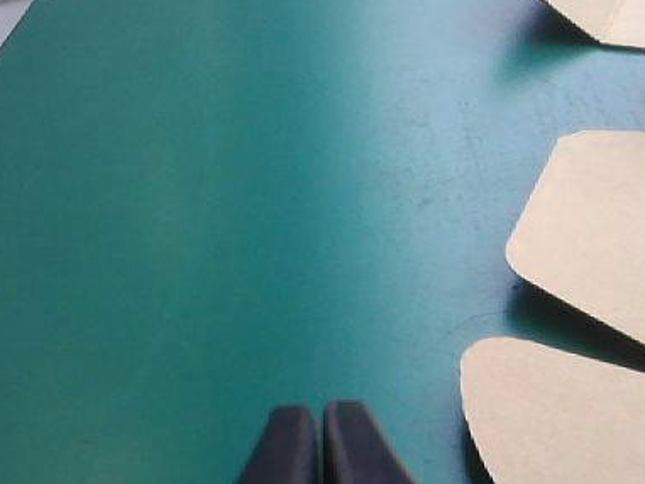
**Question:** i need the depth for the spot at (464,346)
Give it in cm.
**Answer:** 36.2

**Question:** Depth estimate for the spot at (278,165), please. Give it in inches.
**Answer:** 19.4

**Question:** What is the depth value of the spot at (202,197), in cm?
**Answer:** 47.5

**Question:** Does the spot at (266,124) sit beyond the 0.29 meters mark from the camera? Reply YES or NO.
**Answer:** YES

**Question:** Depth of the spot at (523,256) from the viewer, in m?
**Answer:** 0.403

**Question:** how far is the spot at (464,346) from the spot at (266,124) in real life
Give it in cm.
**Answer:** 22.9

